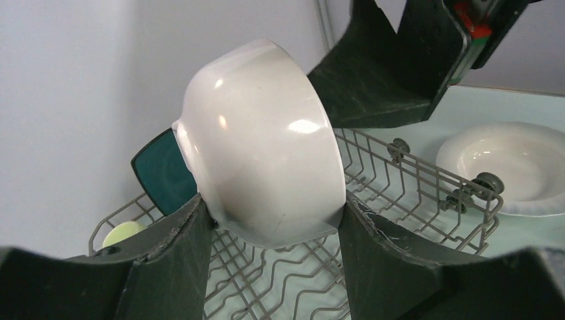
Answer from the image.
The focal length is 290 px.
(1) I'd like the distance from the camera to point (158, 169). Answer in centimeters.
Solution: About 44.6 cm.
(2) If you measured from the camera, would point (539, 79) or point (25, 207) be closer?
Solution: Point (25, 207).
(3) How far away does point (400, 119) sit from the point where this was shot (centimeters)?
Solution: About 15.0 cm.
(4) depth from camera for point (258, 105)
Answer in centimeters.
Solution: About 10.8 cm.
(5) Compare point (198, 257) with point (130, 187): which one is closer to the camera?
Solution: Point (198, 257).
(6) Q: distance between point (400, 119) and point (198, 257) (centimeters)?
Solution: About 11.8 cm.
